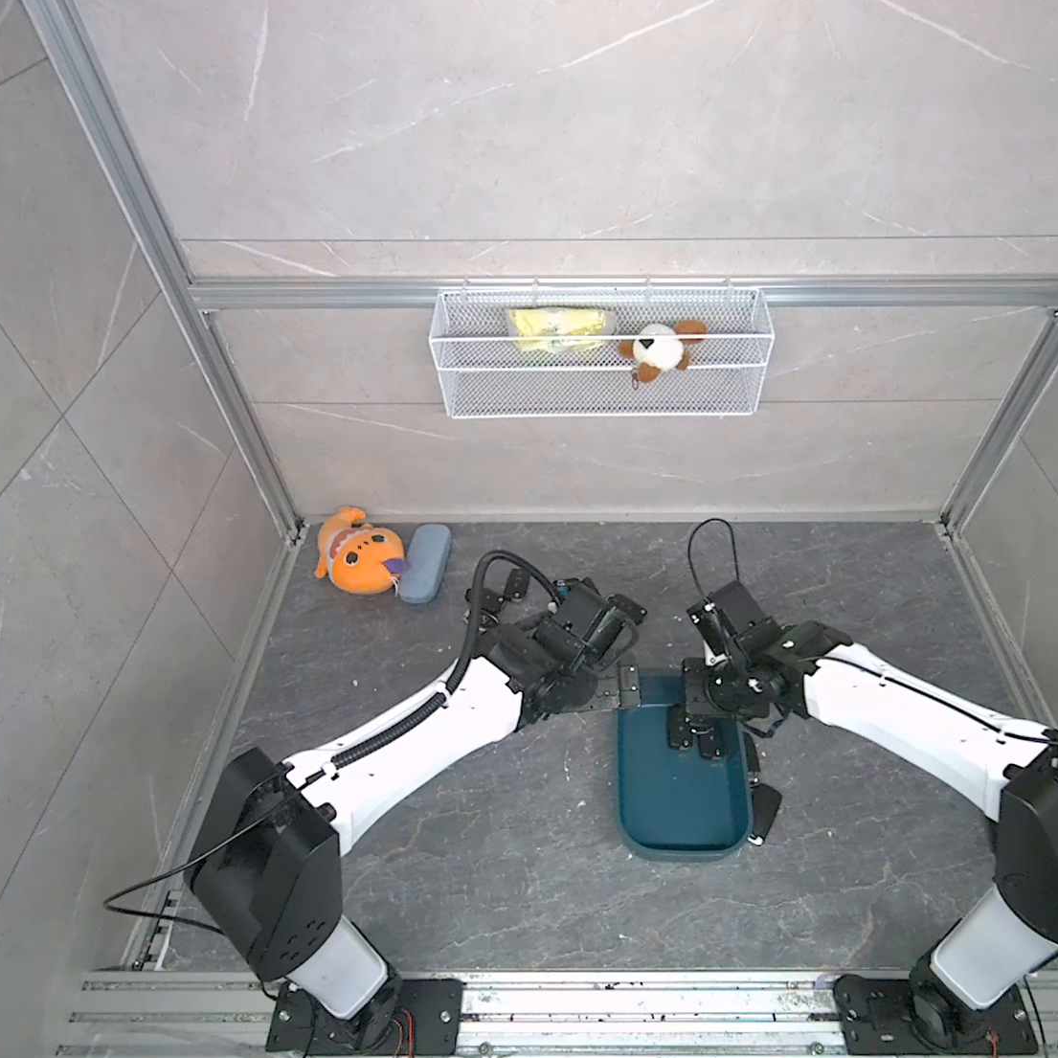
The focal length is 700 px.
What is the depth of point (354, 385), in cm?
106.7
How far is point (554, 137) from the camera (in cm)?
80.8
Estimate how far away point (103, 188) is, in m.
0.812
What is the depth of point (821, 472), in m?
1.193
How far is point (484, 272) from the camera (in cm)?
93.1
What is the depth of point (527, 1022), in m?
0.764
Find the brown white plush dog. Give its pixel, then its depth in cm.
(655, 349), 87.2 cm
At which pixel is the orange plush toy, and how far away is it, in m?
(357, 555), 1.070 m
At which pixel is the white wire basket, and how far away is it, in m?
(648, 351), 0.873 m
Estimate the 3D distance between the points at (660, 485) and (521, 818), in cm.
61.2
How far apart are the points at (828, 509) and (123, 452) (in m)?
1.080
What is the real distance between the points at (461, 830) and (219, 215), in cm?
83.3
